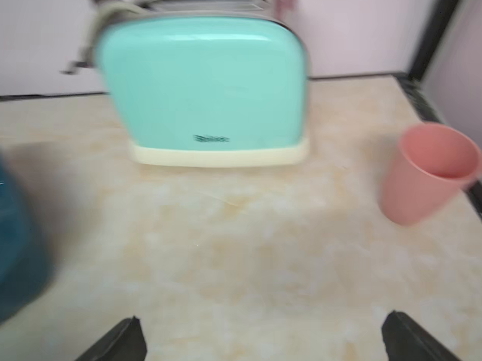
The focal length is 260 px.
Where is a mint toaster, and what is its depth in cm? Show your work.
Location: (198, 58)
Endpoints: (99, 70), (307, 67)
Size in pixels = √((307 - 99)² + (70 - 67)²) = 208 px
Real size ≈ 24.3 cm
Distance = focal length × real size / size in pixels = 260 × 24.3 / 208 = 30.4 cm
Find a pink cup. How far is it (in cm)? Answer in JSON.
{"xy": [437, 163], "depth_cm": 30.3}
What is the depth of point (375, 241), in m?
0.331
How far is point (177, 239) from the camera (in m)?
0.343
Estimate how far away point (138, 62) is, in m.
0.293
